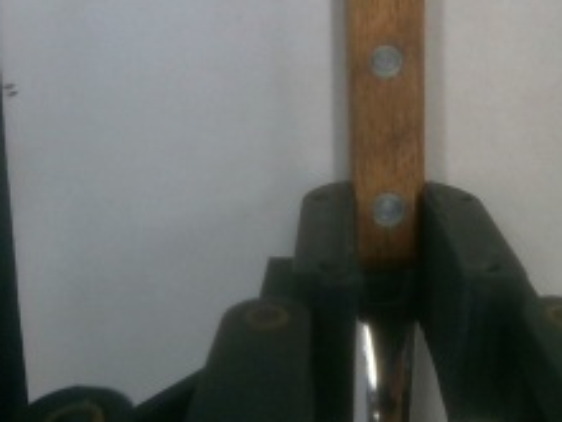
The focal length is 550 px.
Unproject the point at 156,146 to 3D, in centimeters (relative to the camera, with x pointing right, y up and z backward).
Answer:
(-2.5, 1.3, -11.6)

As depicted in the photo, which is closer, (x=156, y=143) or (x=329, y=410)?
(x=329, y=410)

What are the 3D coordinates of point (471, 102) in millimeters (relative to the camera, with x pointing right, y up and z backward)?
(39, 22, -108)

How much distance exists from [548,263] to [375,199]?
45 millimetres

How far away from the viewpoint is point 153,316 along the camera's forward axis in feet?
0.386

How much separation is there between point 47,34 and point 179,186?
4.2 cm

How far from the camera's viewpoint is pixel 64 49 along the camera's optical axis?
11.8 cm

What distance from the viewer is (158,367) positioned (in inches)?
4.65

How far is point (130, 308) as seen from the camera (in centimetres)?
11.8

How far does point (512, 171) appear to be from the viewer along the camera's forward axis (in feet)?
0.353

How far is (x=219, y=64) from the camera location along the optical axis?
0.114 m

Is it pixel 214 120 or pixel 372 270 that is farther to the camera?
pixel 214 120

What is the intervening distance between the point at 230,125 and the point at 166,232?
26mm

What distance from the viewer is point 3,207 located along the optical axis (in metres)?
0.121

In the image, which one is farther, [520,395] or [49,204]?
[49,204]

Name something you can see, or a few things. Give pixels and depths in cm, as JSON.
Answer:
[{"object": "handle", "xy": [385, 74], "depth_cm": 8.5}]

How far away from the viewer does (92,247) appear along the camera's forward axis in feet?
0.390

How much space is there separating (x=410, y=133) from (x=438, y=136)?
0.026 metres
